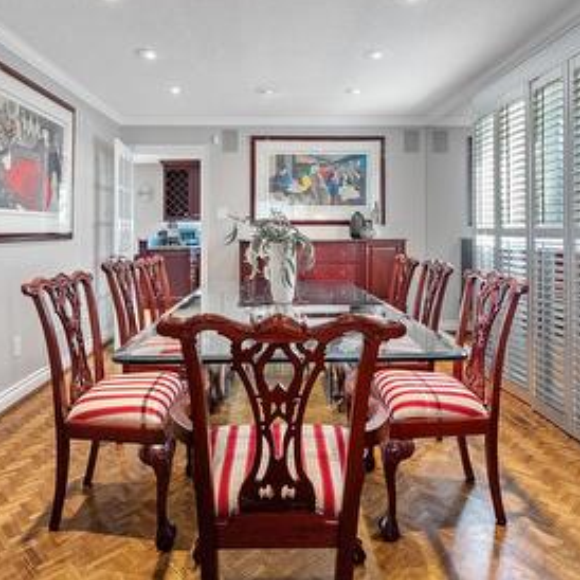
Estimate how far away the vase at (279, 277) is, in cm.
259.4
